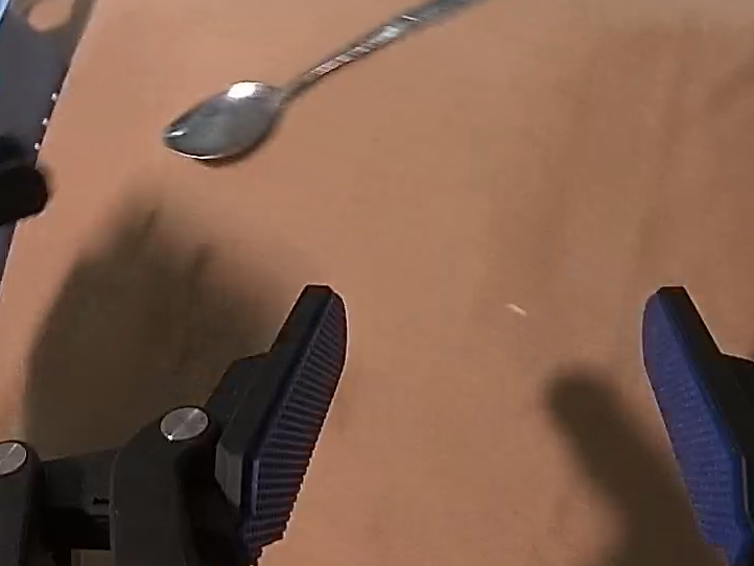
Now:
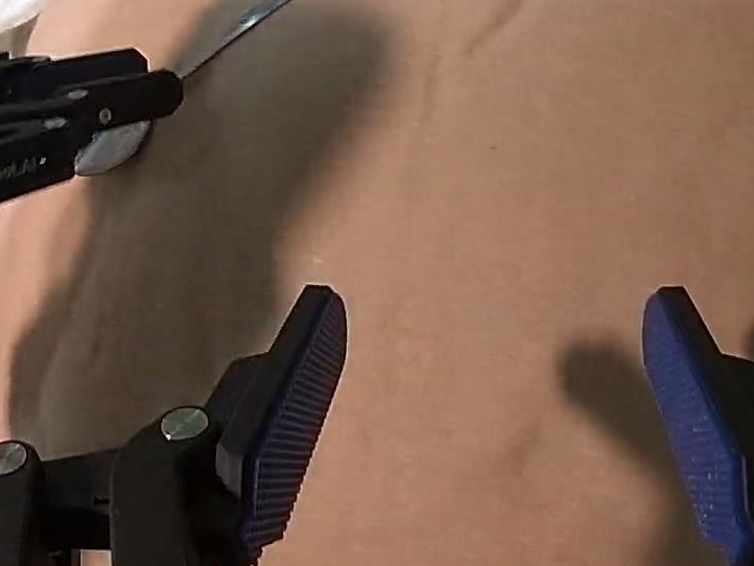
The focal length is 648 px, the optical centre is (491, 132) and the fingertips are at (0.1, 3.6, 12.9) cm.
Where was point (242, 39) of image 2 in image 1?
[411, 34]
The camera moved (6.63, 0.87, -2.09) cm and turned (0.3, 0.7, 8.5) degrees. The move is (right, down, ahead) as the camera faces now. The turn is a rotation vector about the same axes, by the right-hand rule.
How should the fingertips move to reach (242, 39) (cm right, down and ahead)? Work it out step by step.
In image 1: (411, 34)
Lens distortion: too large to triangulate
Estimated depth ≈ 25.4 cm
Right of the camera ≈ -10.4 cm
Down from the camera ≈ -3.9 cm
Offset = (right, down, depth) - fingertips = (-10.4, -3.9, 25.4) - (0.1, 3.6, 12.9) = (-10.5, -7.5, 12.5) cm
Between the fingers? no
